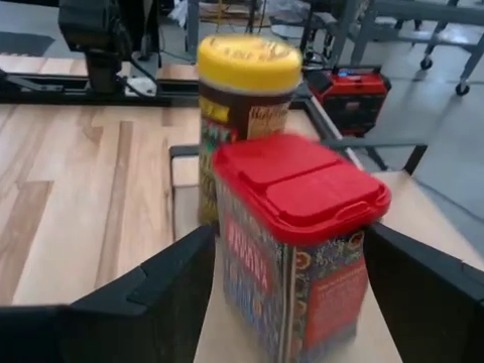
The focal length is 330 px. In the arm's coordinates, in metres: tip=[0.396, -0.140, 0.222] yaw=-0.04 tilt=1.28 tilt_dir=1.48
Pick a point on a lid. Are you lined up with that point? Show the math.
Lid: at (311, 197)
Where the gripper would land if lowered straight down: (293, 239)
Error right in the picture ≈ 0.003 m
Error up in the picture ≈ 0.005 m
Picture right, in the arm's axes = (cos(yaw), sin(yaw)) = (cos(-0.04), sin(-0.04)) = (0.999, -0.040)
Picture up, in the arm's axes = (-sin(yaw), cos(yaw)) = (0.040, 0.999)
Move = error right · picture right + error up · picture up = 0.003 · (0.999, -0.040) + 0.005 · (0.040, 0.999) = (0.003, 0.005) m
Target = tip + move = (0.396, -0.140) + (0.003, 0.005) = (0.399, -0.135) m
Distance to move = √(0.003² + 0.005²) = 0.006 m
Lined up (within 0.02 m)? 0.006 < 0.02, so yes
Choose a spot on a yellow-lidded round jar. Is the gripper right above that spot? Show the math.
Yellow-lidded round jar: at (248, 66)
Where the gripper would land if lowered straight down: (293, 239)
Error right in the picture ≈ -0.022 m
Error up in the picture ≈ 0.060 m
Picture right, in the arm's axes = (cos(yaw), sin(yaw)) = (cos(-0.04), sin(-0.04)) = (0.999, -0.040)
Picture up, in the arm's axes = (-sin(yaw), cos(yaw)) = (0.040, 0.999)
Move = error right · picture right + error up · picture up = -0.022 · (0.999, -0.040) + 0.060 · (0.040, 0.999) = (-0.020, 0.061) m
Target = tip + move = (0.396, -0.140) + (-0.020, 0.061) = (0.376, -0.079) m
Distance to move = √((-0.020)² + 0.061²) = 0.064 m
Lined up (within 0.02 m)? 0.064 ≥ 0.02, so no
